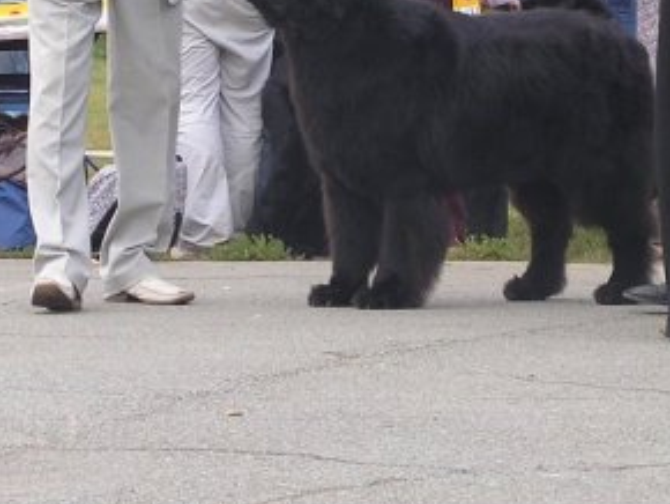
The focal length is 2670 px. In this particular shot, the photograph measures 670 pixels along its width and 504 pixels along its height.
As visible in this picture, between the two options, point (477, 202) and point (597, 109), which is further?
point (477, 202)

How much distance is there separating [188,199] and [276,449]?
5.48 m

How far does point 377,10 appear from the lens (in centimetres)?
886

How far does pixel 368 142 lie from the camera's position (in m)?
8.85

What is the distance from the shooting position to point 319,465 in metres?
6.00

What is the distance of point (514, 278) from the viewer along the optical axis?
9.57 m

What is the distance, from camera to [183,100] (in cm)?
1152

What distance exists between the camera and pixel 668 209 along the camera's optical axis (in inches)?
320

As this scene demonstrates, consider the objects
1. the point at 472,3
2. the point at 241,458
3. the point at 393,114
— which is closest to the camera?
the point at 241,458

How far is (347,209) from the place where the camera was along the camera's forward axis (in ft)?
29.7

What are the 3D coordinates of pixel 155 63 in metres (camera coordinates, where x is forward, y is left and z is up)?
(9.24, 0.62, 0.65)

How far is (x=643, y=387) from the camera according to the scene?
705 cm

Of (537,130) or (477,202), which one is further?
(477,202)

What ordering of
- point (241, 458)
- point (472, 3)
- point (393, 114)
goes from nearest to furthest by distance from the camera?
point (241, 458), point (393, 114), point (472, 3)

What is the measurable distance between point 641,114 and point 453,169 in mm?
764

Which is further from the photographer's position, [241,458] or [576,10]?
[576,10]

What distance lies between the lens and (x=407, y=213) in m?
8.99

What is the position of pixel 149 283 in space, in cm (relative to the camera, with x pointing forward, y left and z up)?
(943, 65, -11)

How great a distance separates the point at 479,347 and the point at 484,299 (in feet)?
5.32

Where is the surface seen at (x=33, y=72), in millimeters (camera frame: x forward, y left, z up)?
(9167, 1032, 613)

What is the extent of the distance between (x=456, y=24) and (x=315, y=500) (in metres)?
3.71

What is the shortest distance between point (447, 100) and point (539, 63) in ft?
1.23

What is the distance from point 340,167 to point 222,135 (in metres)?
2.90
